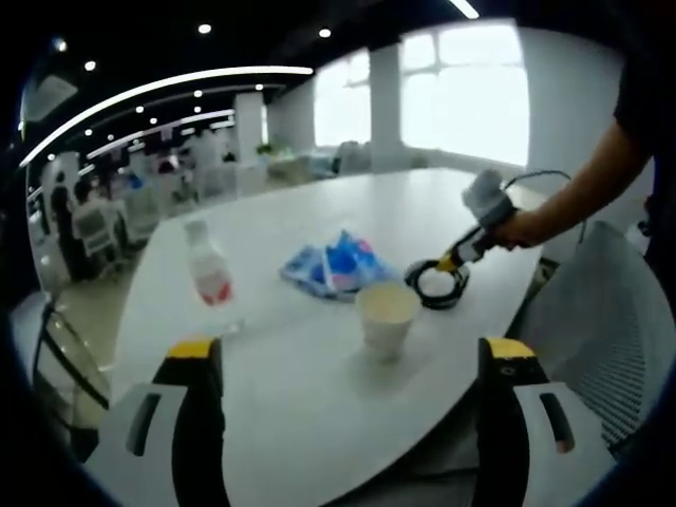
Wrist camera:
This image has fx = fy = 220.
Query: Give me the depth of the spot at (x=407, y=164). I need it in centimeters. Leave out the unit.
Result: 188
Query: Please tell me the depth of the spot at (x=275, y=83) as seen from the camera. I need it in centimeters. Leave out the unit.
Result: 414
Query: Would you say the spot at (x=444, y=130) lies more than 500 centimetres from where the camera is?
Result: no
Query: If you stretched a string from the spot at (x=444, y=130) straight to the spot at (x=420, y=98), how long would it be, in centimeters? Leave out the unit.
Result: 56
